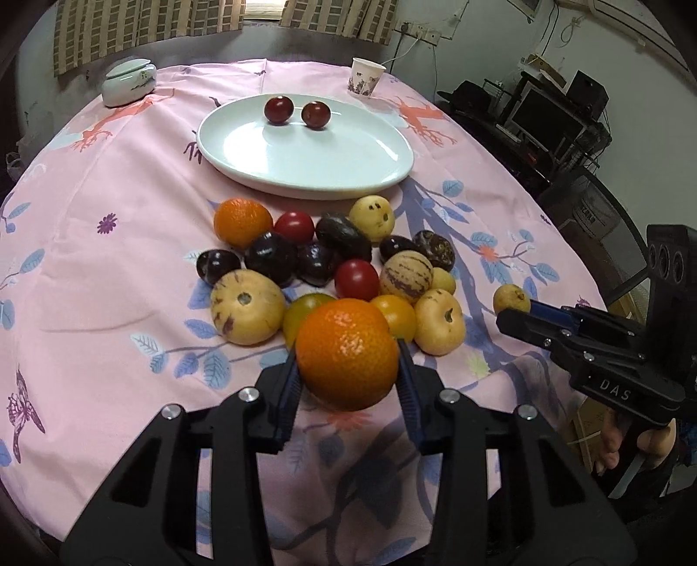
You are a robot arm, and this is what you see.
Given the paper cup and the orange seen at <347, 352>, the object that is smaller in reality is the orange.
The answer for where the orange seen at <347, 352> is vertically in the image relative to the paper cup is down.
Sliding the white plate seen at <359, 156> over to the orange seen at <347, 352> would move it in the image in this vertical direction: down.
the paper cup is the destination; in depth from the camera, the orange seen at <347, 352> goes farther
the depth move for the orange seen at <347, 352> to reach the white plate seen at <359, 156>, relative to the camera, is farther
